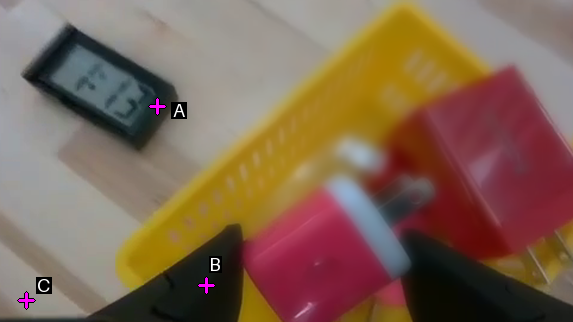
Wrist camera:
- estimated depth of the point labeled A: 18.6 cm
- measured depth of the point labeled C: 16.5 cm
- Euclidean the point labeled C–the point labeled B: 14.4 cm
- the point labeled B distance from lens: 6.9 cm
